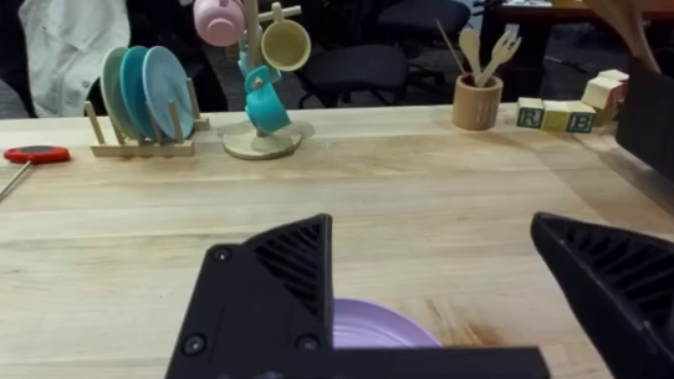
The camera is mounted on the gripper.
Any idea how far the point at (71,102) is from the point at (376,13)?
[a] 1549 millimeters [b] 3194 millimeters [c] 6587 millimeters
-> a
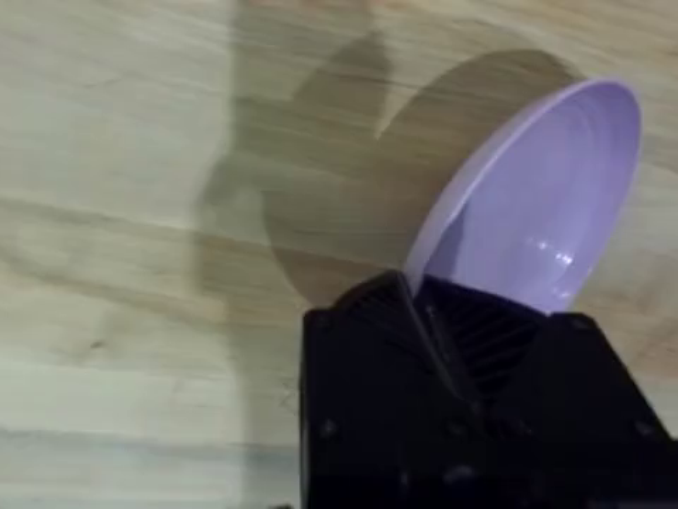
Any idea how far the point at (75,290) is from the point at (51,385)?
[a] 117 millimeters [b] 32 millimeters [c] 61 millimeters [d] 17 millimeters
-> c
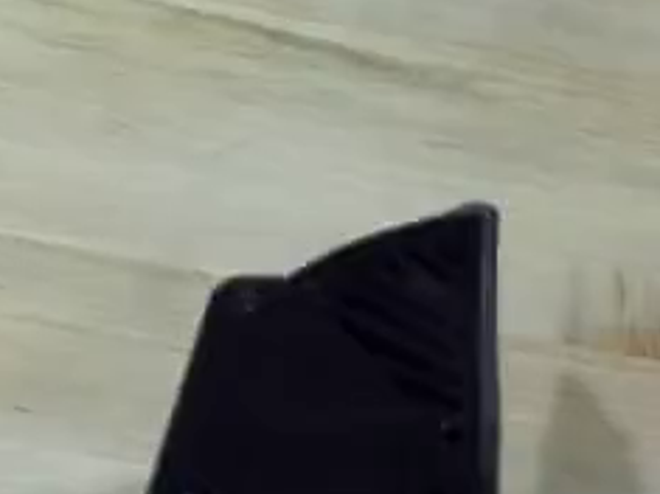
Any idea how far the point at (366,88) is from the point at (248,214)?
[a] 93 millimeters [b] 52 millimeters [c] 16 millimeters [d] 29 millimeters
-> a
